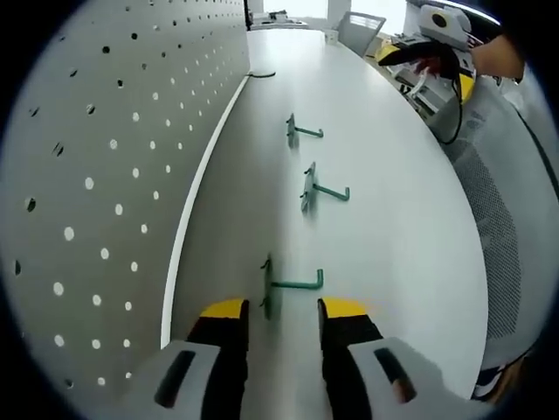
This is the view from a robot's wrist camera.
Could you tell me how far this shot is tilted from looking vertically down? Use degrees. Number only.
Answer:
29
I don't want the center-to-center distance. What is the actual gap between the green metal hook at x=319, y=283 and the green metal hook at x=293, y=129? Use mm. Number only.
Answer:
132
